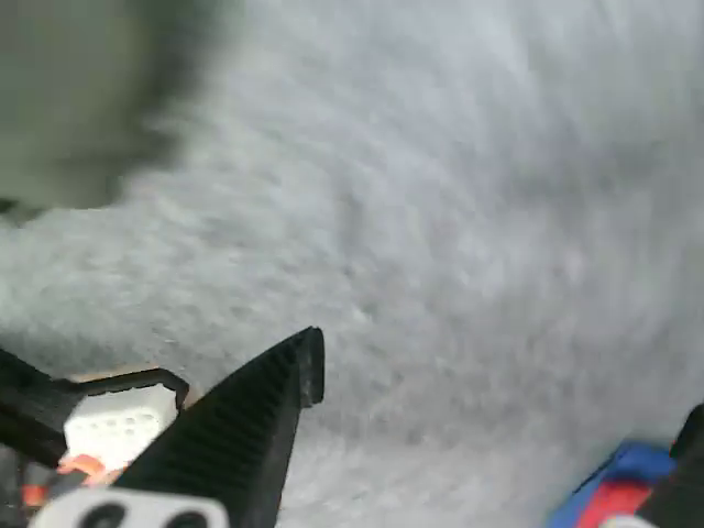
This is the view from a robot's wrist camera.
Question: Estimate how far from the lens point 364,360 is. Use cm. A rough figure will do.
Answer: 22 centimeters

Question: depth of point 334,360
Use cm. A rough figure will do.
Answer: 22 centimeters

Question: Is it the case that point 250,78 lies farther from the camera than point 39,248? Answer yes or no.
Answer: no

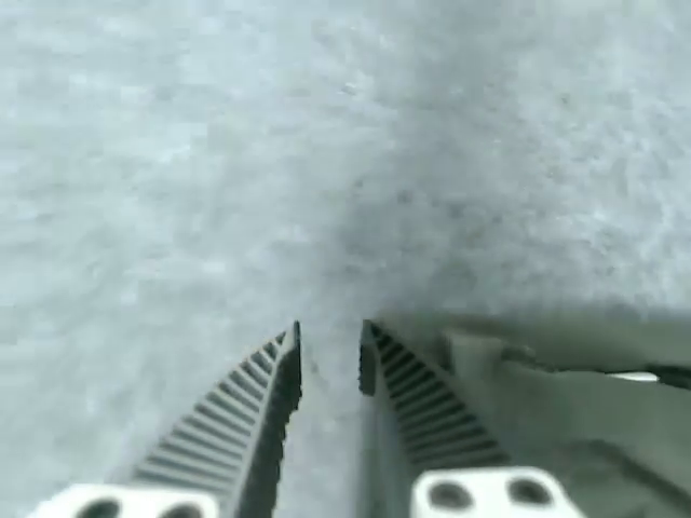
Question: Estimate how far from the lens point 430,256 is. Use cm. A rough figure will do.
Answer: 18 centimeters

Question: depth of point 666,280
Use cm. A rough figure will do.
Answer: 18 centimeters

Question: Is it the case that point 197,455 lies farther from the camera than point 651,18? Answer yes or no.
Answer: no

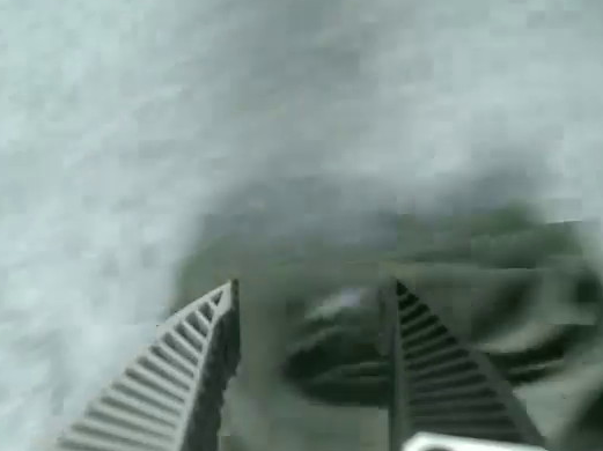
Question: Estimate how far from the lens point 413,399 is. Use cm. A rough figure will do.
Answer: 9 centimeters

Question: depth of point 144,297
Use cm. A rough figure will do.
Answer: 21 centimeters

